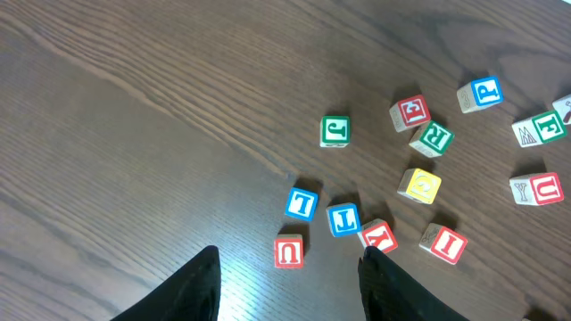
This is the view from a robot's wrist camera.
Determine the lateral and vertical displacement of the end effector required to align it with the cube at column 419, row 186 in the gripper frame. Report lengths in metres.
It's 0.142 m right and 0.088 m down in the gripper's frame.
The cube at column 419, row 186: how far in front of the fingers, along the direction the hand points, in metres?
0.195 m from the fingertips.
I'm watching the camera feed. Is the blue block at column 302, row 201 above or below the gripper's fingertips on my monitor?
In the shot, the blue block at column 302, row 201 is above the gripper's fingertips.
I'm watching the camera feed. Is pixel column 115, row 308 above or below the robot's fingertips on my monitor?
In the image, pixel column 115, row 308 is below the robot's fingertips.
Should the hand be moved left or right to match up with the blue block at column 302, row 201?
Right, I think.
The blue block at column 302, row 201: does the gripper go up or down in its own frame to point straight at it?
Move down.
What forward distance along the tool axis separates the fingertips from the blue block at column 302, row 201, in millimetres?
190 mm more.
